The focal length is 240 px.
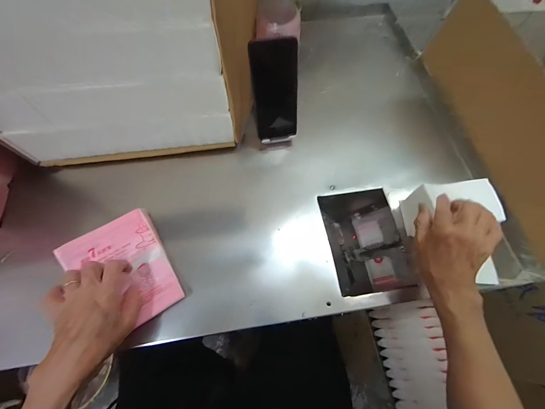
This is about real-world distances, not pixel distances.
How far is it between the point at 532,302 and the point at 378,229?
0.324 m

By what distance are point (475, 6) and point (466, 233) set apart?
398 mm

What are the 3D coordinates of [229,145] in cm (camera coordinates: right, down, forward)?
(-8.4, -11.5, 46.9)

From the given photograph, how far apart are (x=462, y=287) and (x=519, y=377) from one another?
0.484 metres

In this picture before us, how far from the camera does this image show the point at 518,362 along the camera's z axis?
0.512 meters

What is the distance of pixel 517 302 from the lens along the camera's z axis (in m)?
0.508

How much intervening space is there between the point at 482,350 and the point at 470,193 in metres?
0.211

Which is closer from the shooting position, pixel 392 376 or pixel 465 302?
pixel 465 302

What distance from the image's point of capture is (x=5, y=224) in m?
0.432

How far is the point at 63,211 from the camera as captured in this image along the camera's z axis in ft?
1.683

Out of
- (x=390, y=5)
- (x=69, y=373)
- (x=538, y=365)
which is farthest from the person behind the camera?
(x=390, y=5)

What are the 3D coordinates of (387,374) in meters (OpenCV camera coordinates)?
(0.196, 0.291, 0.413)

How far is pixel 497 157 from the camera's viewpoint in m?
0.410

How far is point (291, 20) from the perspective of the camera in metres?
0.408

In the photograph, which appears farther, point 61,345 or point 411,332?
point 411,332

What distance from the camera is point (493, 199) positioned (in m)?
0.351

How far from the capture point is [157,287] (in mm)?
348

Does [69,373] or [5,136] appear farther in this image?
[5,136]

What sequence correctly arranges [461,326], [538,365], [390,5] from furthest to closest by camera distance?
[390,5], [538,365], [461,326]

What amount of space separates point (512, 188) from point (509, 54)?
0.208m

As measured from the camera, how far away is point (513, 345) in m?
0.517

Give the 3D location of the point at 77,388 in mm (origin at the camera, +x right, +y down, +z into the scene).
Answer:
(-197, 185, 244)

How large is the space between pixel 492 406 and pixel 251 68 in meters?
0.524
